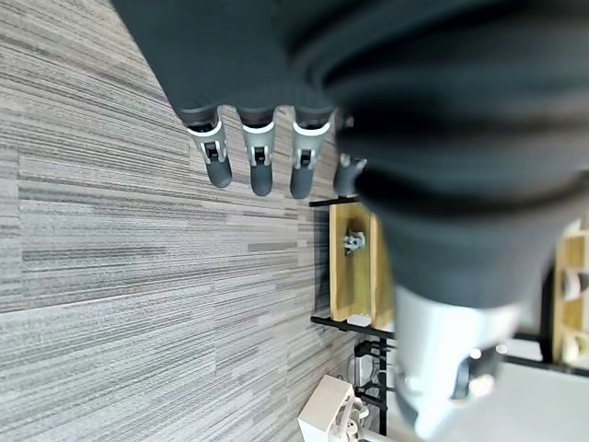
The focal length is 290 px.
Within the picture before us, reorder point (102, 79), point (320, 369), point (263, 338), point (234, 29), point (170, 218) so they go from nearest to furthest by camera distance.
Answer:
point (234, 29), point (102, 79), point (170, 218), point (263, 338), point (320, 369)

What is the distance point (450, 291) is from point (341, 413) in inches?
52.55

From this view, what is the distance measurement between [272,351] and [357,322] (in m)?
0.546

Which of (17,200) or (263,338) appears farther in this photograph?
(263,338)

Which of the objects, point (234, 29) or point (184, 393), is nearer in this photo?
point (234, 29)

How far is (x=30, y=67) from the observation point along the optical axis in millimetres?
492

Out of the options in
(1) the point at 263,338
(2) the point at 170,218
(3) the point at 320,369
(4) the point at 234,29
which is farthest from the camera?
(3) the point at 320,369

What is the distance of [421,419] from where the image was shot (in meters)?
0.086

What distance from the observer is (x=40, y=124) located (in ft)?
1.668

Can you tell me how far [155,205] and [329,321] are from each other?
2.719 feet

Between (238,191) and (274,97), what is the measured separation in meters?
0.849

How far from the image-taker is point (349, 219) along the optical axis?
1.306m

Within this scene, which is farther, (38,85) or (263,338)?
(263,338)

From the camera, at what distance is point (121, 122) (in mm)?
617

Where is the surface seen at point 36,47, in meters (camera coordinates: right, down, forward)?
(-0.471, -0.341, 0.496)

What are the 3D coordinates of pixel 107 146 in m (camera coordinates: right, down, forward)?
(-0.403, -0.192, 0.597)

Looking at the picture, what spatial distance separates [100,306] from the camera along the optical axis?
0.598 m

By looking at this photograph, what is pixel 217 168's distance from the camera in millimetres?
164

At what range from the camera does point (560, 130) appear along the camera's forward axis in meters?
0.043

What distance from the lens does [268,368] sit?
1031mm

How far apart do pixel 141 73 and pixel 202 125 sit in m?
0.702

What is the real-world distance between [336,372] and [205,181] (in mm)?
1154

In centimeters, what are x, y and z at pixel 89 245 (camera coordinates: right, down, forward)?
(-42.6, 1.4, 57.8)
